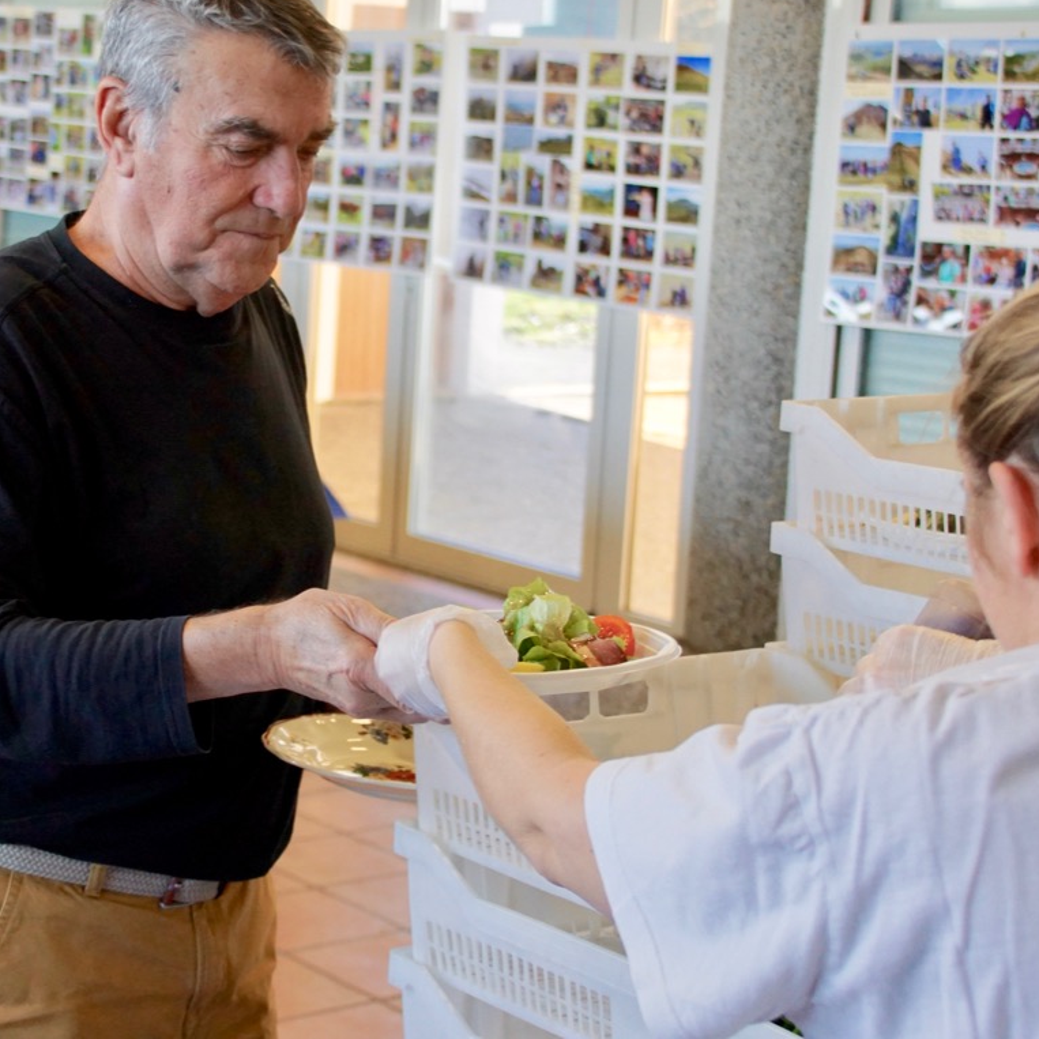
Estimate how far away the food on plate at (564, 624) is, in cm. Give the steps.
Edge pixels: (501, 625), (631, 625)
Actual size: about 12.6 cm
Apparent size = 631 - 501 = 130 px
Focal length: about 1850 px
Depth = focal length * actual size / apparent size = 1850 * 12.6 / 130 = 179.3 cm
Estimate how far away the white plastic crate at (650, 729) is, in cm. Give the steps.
Edge pixels: (493, 870), (778, 644)
Actual size: about 34.4 cm
Apparent size = sqrt((778 - 493)^2 + (870 - 644)^2) = 364 px
Depth = focal length * actual size / apparent size = 1850 * 34.4 / 364 = 174.8 cm
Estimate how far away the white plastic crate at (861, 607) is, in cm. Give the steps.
Edge pixels: (776, 521), (950, 579)
Actual size: about 24.7 cm
Apparent size = sqrt((950 - 776)^2 + (579 - 521)^2) = 183 px
Depth = focal length * actual size / apparent size = 1850 * 24.7 / 183 = 249.7 cm
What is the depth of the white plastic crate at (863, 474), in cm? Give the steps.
Edge pixels: (788, 488), (963, 488)
Actual size: about 23.5 cm
Apparent size = 963 - 788 = 175 px
Depth = focal length * actual size / apparent size = 1850 * 23.5 / 175 = 248.4 cm
